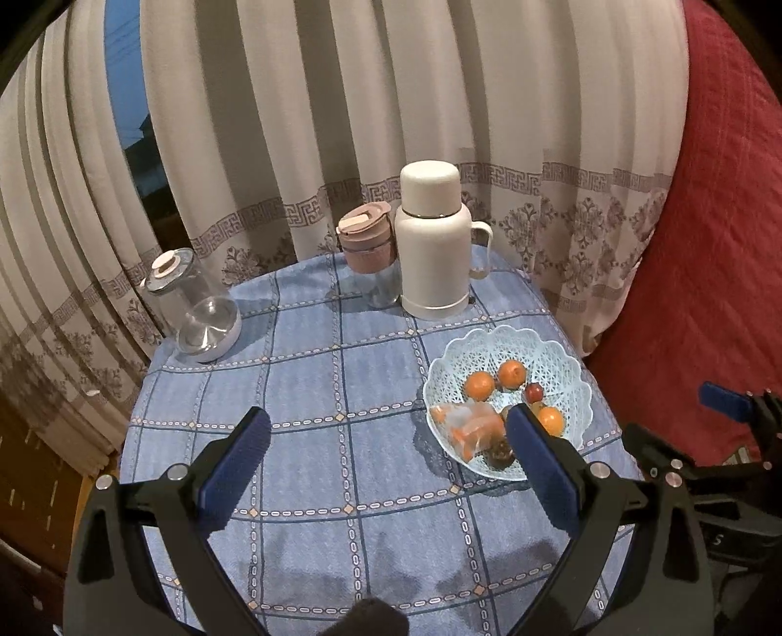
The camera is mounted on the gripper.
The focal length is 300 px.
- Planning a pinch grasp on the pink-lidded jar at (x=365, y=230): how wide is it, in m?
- Best guess: 0.080 metres.
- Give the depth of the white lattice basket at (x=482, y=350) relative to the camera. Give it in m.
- Its depth is about 0.412 metres.
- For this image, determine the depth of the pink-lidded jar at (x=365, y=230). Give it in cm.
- Roughly 42.2 centimetres.
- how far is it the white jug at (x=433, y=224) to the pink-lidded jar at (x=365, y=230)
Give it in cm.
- Approximately 9.8 centimetres.
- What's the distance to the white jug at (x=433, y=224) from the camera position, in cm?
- 39.8 centimetres.
